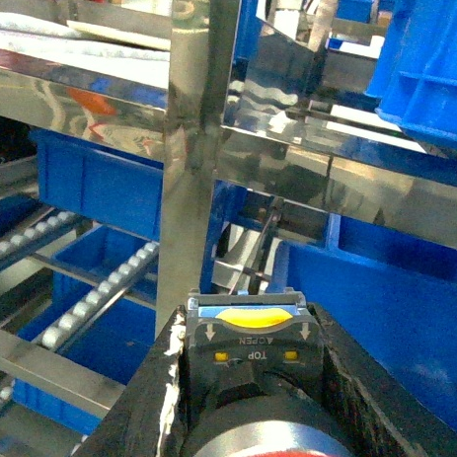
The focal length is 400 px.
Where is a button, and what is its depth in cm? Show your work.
Position in the image: (244, 318)
Opposite edges: (218, 318), (290, 318)
Size in the image = 290 - 218 = 72 px
Physical size: about 1.6 cm
Distance = focal length * physical size / size in the image = 400 * 1.6 / 72 = 8.9 cm
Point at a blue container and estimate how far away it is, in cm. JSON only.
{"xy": [445, 79], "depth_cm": 18.2}
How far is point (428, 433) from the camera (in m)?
0.061
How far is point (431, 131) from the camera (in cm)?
19.3
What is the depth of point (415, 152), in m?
0.240
